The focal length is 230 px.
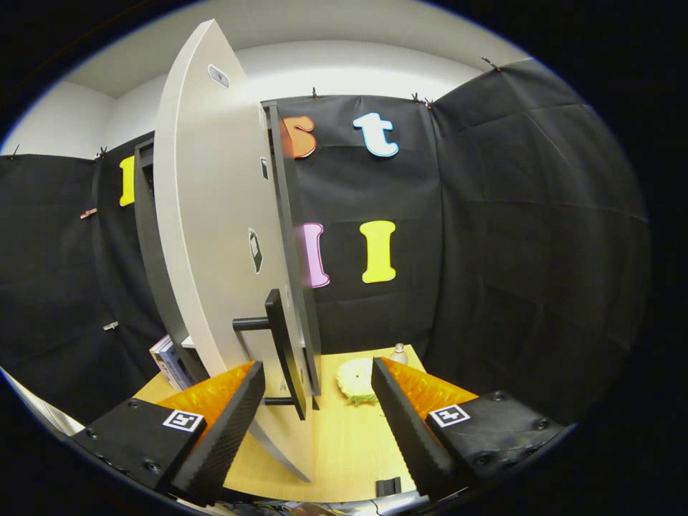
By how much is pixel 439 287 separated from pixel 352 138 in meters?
0.86

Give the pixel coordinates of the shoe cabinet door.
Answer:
(209, 236)

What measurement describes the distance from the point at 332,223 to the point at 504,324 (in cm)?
83.6

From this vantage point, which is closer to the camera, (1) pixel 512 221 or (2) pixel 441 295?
(1) pixel 512 221

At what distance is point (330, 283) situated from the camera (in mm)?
1000

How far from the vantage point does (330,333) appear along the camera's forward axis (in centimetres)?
104.7

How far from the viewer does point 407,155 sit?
35.95 inches

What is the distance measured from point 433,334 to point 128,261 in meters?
1.57

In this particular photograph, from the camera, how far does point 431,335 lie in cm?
113.0

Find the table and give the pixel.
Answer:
(345, 444)

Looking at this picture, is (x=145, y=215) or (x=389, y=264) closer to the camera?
(x=145, y=215)

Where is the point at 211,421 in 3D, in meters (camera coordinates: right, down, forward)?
(-0.054, 0.080, 0.064)

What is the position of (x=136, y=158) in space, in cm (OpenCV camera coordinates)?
(-48.0, -28.9, 34.2)

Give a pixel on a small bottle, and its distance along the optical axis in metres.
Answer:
(398, 352), 0.631 metres

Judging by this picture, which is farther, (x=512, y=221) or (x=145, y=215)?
(x=512, y=221)

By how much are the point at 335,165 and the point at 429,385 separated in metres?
0.95

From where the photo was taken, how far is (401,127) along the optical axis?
0.88 m

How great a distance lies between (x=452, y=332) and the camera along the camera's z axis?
3.256 ft

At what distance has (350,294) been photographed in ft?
3.35

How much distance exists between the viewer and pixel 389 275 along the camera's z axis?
1.03 m
